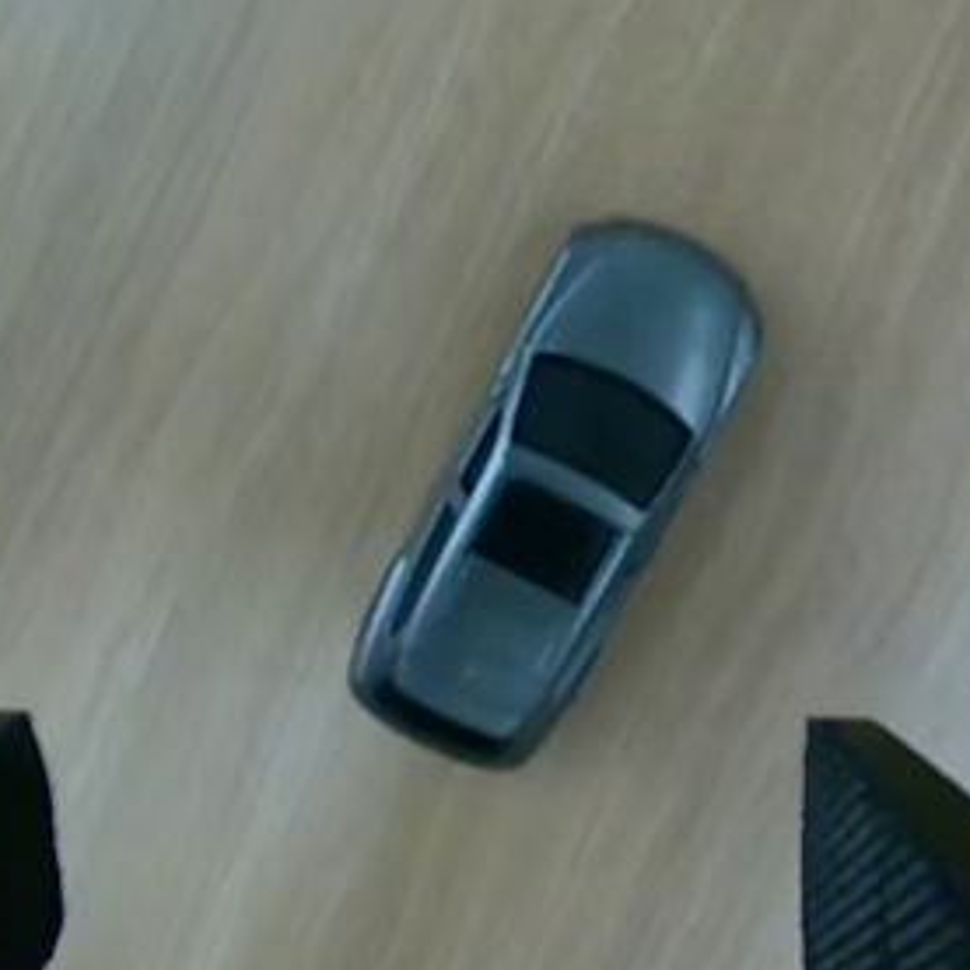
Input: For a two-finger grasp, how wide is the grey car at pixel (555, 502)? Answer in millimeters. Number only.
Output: 25
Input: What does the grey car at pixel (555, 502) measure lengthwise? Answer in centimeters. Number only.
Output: 6.7
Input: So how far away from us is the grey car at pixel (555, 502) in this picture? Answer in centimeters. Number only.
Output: 15.6
